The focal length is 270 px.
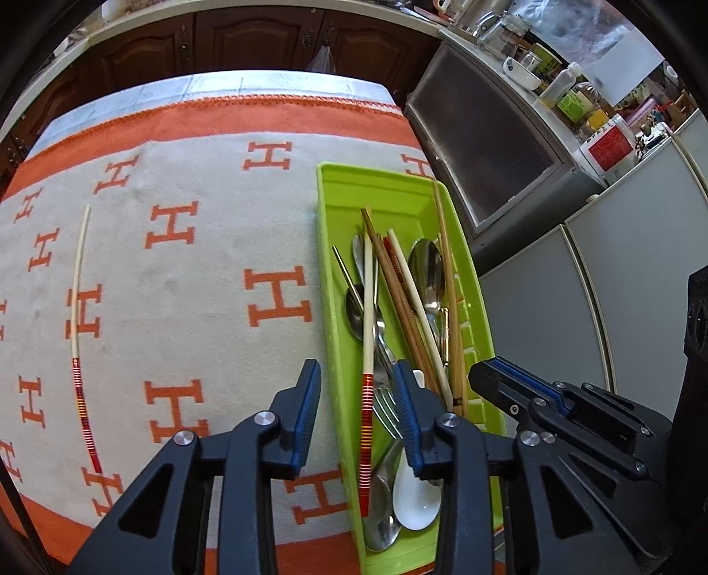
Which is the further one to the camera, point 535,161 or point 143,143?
point 535,161

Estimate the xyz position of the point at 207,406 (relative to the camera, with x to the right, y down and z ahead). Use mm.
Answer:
(-98, 71, 154)

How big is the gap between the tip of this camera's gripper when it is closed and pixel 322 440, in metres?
0.075

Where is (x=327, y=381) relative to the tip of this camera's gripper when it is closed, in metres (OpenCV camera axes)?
(-0.017, 0.022, 0.054)

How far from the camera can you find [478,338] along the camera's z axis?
18.9 centimetres

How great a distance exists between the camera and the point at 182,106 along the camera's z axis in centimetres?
22.8

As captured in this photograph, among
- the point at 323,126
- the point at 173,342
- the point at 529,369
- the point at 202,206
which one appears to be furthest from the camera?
the point at 529,369

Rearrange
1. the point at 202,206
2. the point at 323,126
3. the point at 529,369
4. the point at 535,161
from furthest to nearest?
the point at 529,369 → the point at 535,161 → the point at 323,126 → the point at 202,206

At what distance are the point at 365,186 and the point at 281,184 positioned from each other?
7.9 cm

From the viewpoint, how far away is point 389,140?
0.298m

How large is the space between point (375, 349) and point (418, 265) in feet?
0.246

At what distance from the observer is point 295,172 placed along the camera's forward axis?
0.782 ft

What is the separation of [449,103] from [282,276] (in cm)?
75.6

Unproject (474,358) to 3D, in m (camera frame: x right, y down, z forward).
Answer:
(0.092, 0.044, 0.190)

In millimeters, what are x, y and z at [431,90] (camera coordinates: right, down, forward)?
(248, -667, 646)

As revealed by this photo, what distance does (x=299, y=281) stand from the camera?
0.668 ft

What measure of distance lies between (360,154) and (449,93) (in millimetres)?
602

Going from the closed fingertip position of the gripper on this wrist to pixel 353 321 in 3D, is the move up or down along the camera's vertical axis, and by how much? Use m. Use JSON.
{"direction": "up", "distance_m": 0.020}

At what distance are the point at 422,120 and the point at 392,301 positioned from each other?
803 mm

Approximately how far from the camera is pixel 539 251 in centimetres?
47.4

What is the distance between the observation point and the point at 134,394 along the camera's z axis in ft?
0.452

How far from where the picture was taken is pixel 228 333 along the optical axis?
17.5 cm

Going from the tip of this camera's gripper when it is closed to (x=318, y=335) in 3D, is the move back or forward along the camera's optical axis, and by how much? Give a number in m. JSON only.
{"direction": "forward", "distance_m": 0.064}

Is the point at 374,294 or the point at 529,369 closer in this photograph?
the point at 374,294

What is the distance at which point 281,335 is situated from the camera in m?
0.186

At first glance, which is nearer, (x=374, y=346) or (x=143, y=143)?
(x=374, y=346)

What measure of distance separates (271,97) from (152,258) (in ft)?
0.841
